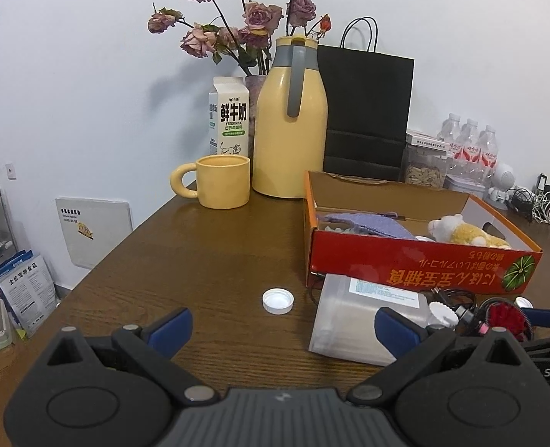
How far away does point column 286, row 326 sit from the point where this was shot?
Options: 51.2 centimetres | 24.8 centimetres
24.8 centimetres

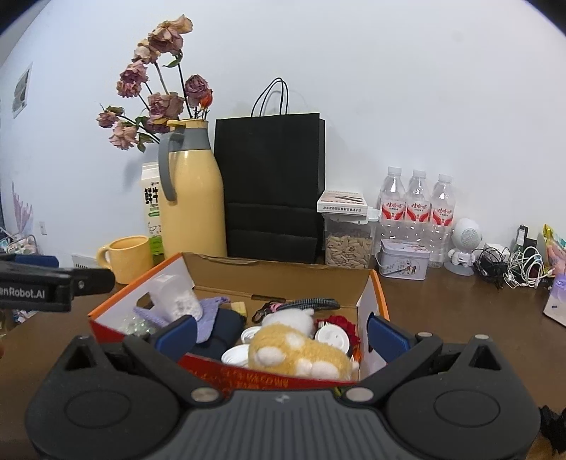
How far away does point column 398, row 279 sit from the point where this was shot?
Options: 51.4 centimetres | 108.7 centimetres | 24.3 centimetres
51.4 centimetres

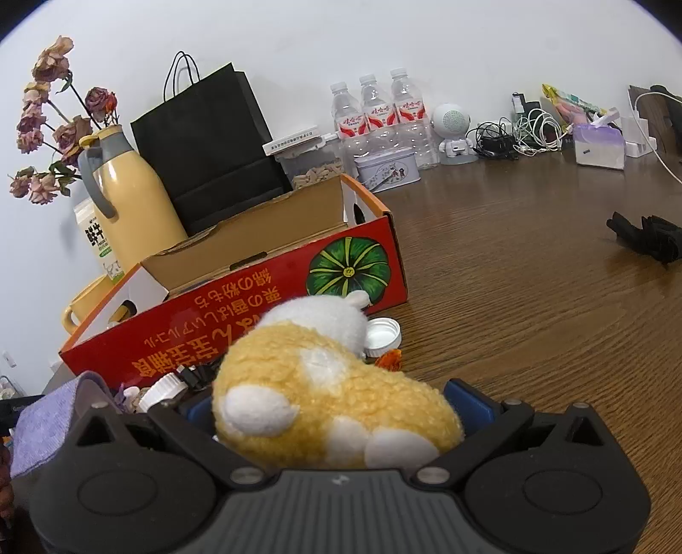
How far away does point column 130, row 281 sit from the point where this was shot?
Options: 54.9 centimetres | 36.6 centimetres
36.6 centimetres

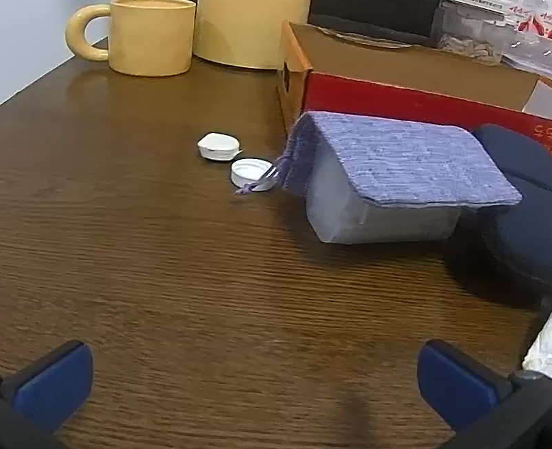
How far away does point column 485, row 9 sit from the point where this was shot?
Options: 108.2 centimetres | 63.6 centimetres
63.6 centimetres

